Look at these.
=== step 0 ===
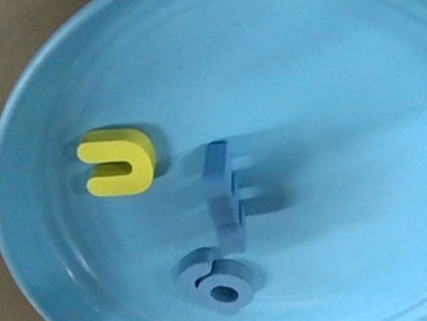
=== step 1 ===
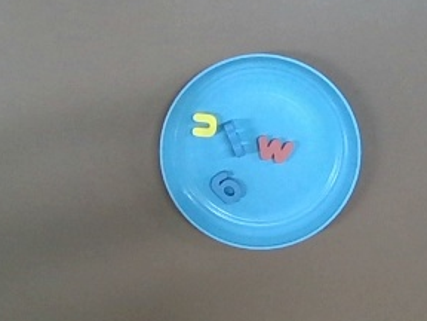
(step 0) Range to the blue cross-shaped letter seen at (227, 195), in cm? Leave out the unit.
19.8
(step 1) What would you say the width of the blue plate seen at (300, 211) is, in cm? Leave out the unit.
19.8
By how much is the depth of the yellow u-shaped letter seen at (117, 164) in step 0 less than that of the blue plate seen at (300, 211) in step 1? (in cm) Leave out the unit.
39.3
